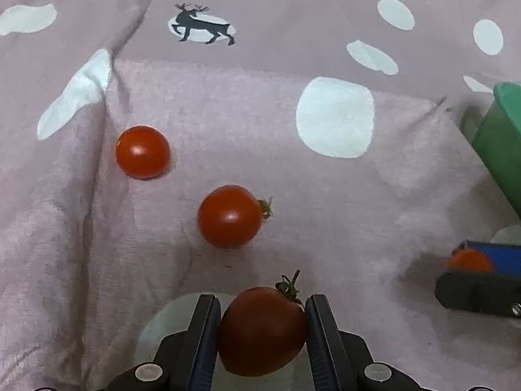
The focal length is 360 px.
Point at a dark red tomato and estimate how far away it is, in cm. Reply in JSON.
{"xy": [142, 152], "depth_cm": 17.6}
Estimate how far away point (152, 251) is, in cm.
16.4
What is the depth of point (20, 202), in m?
0.142
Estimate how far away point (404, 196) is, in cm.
23.4
